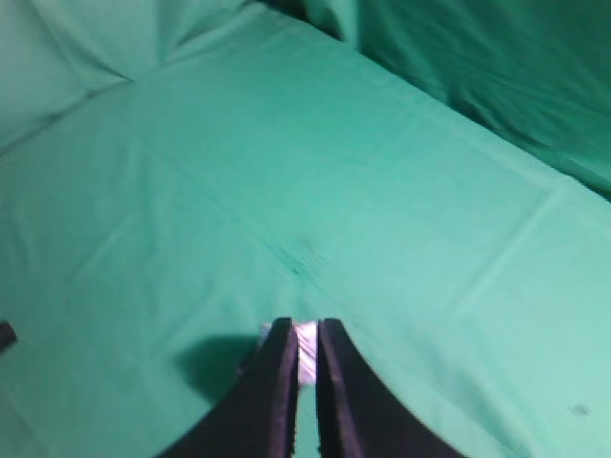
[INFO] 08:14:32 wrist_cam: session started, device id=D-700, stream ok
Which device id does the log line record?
The log line records the device id D-700.

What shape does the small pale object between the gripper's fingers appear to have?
Roughly square or block-like

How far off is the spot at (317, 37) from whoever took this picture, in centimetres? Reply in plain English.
In camera coordinates, the spot at (317, 37) has a depth of 81.1 cm.

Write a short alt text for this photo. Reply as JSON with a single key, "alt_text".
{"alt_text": "Dark gripper fingers reaching toward a small pale block on a green cloth."}

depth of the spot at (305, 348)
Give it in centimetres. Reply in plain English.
The camera sees the spot at (305, 348) at a depth of 45.5 cm.

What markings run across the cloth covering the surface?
Faint creases or fold lines

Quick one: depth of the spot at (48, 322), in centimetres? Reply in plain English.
Measured from the camera, the spot at (48, 322) is 55.2 cm away.

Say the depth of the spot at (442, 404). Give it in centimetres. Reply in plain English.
The picture puts the spot at (442, 404) at a depth of 49.4 cm.

